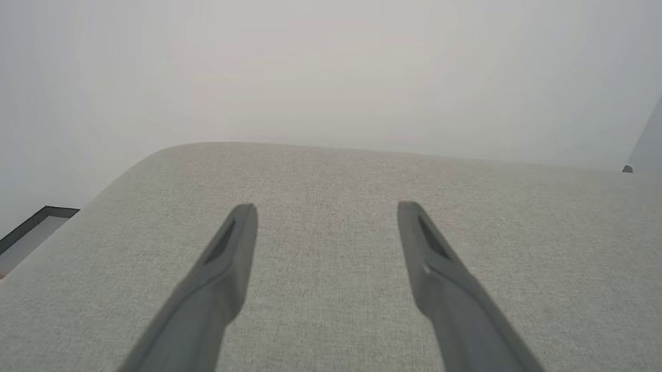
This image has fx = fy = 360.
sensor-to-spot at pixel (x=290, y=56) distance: 68.1 centimetres
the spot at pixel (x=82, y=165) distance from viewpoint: 88.2 centimetres
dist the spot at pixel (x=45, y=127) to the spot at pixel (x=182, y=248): 77.5 centimetres
